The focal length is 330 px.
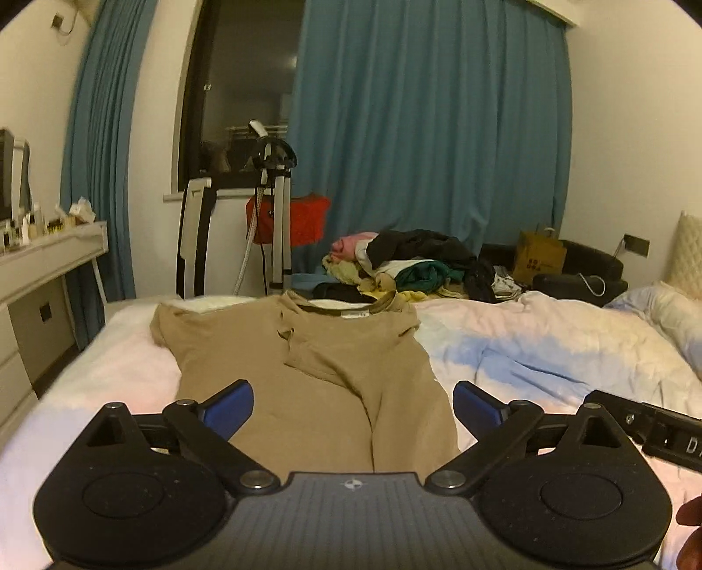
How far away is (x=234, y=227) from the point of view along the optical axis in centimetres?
164.1

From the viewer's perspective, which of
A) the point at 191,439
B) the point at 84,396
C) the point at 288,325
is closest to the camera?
the point at 191,439

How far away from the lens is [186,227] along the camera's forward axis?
4.210 feet

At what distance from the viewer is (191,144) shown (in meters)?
1.556

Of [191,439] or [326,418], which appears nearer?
[191,439]

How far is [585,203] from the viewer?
159.2 centimetres

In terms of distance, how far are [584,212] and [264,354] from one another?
6.733 ft

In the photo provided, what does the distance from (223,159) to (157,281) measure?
2.637 ft

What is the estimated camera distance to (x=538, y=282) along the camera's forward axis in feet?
3.994

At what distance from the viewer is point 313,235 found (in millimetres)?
1327

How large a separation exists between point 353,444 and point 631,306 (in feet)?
3.926

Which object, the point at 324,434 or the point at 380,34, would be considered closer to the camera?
the point at 324,434

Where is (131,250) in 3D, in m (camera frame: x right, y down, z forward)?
(-1.295, -0.307, 1.570)

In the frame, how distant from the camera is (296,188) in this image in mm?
1553

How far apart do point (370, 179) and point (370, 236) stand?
356 mm

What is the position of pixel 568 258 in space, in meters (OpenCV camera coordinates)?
(1.239, -0.255, 1.574)

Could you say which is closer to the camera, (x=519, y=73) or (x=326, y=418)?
(x=326, y=418)

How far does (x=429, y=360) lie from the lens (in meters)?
0.570

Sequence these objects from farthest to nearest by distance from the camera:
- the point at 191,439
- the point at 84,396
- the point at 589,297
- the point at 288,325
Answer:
the point at 589,297 → the point at 288,325 → the point at 84,396 → the point at 191,439

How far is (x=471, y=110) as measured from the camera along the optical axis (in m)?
1.519

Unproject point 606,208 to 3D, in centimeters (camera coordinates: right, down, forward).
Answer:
(148.6, -55.3, 142.7)

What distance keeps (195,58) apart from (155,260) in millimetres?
1251

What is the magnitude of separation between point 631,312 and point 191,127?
7.578 feet
